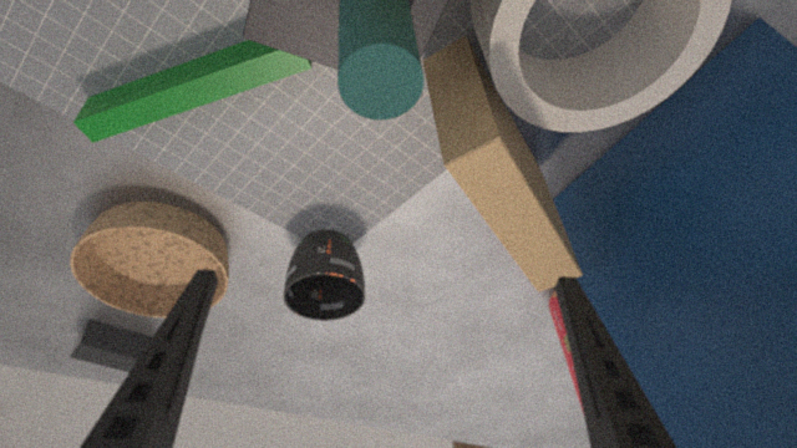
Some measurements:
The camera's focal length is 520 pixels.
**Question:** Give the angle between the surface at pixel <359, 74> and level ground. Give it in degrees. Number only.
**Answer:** 0

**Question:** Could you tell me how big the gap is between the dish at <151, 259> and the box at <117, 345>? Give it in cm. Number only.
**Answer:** 6.8

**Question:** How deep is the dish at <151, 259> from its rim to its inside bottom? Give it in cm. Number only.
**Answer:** 2.4

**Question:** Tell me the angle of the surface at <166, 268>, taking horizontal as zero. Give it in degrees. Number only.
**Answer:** 0

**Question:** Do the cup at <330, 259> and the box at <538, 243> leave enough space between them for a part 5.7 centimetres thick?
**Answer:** Yes

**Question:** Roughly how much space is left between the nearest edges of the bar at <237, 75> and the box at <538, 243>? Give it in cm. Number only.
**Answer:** 5.7

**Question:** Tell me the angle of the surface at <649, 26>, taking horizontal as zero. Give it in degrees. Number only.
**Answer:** 90

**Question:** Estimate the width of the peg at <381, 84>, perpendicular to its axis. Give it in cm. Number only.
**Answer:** 2.7

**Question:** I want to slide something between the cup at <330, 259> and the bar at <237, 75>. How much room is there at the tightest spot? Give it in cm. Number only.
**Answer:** 12.0

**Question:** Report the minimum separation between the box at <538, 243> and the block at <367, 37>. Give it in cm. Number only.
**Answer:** 2.2

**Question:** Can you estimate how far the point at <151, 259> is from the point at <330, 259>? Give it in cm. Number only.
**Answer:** 14.0

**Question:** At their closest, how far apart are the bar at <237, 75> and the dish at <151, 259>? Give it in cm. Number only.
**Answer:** 6.3

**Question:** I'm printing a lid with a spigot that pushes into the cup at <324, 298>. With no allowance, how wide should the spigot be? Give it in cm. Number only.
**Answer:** 5.2

